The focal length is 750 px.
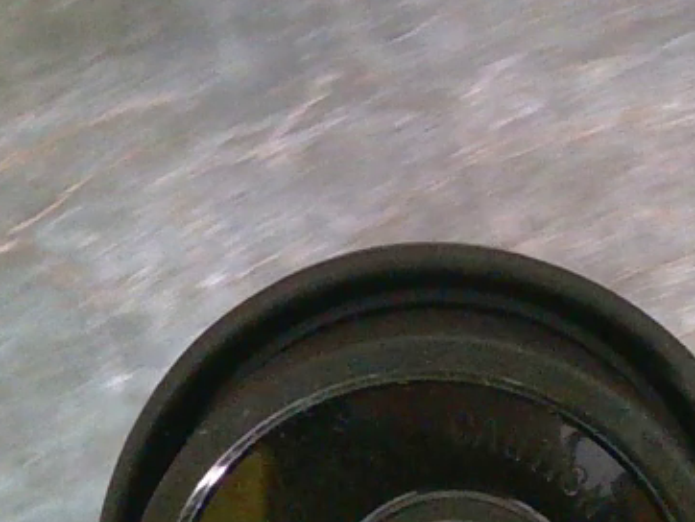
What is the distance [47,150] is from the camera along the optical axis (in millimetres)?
221

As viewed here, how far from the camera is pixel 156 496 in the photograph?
84 mm

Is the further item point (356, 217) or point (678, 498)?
point (356, 217)

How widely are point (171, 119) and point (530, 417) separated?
0.161 m

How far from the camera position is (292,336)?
98mm

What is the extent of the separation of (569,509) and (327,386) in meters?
0.030

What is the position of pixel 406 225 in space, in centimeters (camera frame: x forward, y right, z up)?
(20.4, 1.6, 0.9)

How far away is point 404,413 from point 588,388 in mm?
20

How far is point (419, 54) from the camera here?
0.671 feet

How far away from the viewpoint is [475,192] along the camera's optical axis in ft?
0.661

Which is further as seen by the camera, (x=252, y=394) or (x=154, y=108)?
(x=154, y=108)

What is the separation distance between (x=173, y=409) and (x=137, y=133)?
0.131m

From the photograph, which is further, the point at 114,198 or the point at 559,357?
the point at 114,198

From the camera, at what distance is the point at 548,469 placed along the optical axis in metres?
0.080

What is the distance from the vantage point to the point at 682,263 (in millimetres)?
192

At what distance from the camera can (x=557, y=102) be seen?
7.81 inches

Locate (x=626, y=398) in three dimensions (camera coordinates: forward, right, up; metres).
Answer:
(0.080, 0.031, -0.015)

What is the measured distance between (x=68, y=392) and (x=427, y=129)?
12.4 centimetres

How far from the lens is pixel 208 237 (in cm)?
21.3

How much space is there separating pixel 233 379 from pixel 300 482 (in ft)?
0.074

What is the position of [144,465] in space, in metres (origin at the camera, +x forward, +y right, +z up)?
(0.101, -0.027, -0.027)
